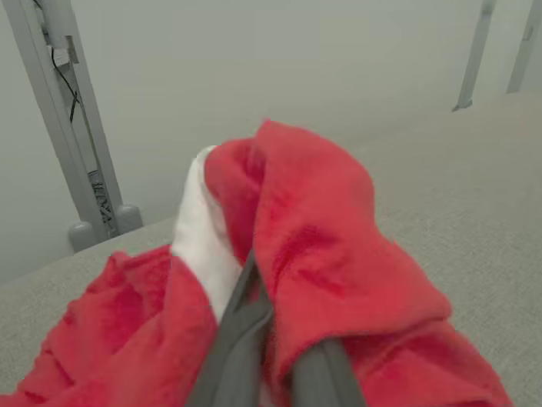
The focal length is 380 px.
Seen from the camera, point (87, 194) lies at a depth of 0.588 m.
Along the camera's viewing axis, point (478, 187) is 0.329 m out.
Point (20, 322) is at a depth of 0.248 m.
